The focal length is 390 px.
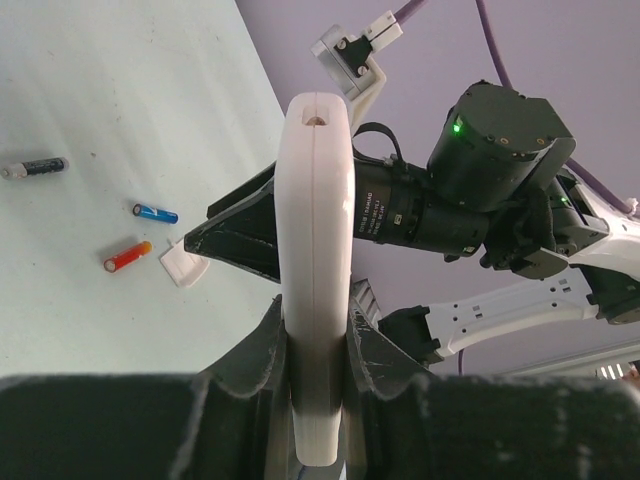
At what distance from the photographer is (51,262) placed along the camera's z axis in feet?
0.81

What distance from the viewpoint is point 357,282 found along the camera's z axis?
2.865ft

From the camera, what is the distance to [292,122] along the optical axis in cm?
9.5

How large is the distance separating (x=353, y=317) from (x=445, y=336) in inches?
16.73

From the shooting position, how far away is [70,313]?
0.25 m

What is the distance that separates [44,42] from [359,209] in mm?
284

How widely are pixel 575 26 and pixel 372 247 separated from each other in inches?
21.67

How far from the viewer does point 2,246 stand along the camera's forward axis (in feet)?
0.74

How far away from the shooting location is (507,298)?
0.49 m

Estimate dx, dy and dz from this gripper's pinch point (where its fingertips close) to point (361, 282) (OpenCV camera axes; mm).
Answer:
(86, 70, 718)

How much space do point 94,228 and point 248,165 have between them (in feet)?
0.97

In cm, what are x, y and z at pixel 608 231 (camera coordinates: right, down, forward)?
(22.0, -0.9, 29.8)

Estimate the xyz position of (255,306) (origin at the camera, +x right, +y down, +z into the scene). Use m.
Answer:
(-0.077, 0.072, 0.444)

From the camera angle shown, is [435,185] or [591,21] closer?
[435,185]

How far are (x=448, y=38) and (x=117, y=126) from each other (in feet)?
2.13

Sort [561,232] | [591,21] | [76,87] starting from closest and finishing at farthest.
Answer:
[561,232], [76,87], [591,21]

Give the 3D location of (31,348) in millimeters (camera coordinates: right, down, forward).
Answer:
(-166, 60, 220)

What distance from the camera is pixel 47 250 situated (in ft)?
0.81

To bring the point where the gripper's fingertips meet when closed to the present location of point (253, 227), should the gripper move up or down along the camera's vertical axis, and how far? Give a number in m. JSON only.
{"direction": "up", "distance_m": 0.028}

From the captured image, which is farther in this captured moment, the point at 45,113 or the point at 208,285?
the point at 208,285

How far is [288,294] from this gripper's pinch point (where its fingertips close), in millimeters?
52

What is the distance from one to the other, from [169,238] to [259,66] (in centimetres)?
53.0

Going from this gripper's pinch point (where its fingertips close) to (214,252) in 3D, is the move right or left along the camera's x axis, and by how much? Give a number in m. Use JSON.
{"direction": "left", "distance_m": 0.074}

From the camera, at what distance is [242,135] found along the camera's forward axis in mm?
577

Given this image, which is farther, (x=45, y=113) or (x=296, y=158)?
(x=45, y=113)

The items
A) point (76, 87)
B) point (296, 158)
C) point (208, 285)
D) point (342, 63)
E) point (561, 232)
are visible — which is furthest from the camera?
point (208, 285)

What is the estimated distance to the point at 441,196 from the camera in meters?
0.25
